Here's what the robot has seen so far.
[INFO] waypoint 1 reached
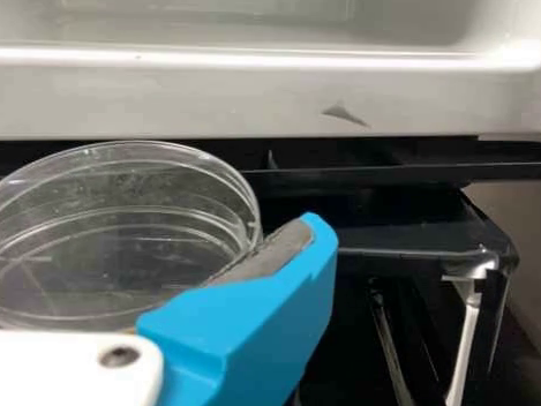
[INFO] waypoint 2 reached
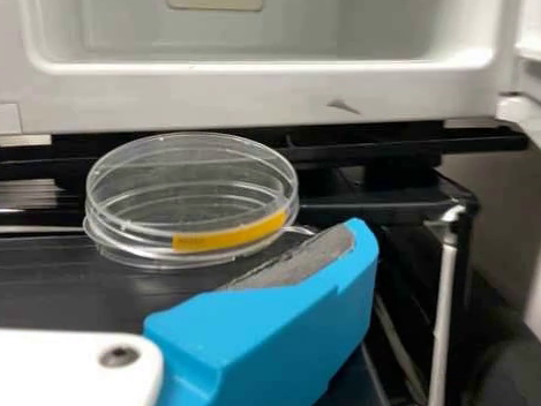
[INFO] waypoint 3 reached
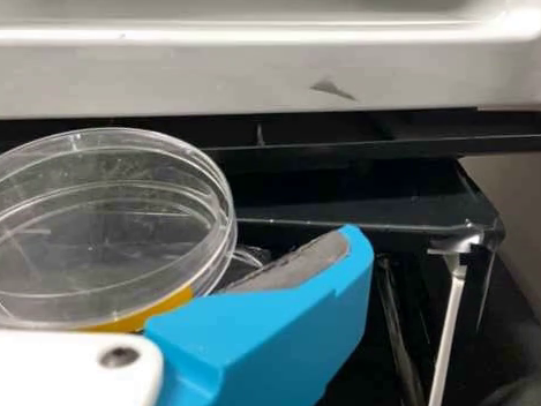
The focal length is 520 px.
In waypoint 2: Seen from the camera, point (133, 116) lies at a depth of 28.0 cm.
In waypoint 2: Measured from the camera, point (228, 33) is 54.3 cm away.
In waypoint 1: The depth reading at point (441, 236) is 23.8 cm.
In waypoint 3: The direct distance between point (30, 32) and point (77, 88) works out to 2.7 cm.
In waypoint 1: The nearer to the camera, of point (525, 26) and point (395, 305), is point (525, 26).
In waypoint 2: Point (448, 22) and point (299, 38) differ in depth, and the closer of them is point (448, 22).
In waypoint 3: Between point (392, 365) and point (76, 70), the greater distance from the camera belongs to point (392, 365).
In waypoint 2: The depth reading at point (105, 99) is 27.3 cm.
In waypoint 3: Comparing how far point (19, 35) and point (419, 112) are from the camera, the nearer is point (19, 35).
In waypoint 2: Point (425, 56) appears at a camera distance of 38.9 cm.
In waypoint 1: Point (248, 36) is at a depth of 39.5 cm.
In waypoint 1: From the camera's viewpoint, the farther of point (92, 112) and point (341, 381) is point (341, 381).
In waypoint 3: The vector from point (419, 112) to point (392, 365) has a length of 19.9 cm.
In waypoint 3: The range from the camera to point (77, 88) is 21.4 cm.
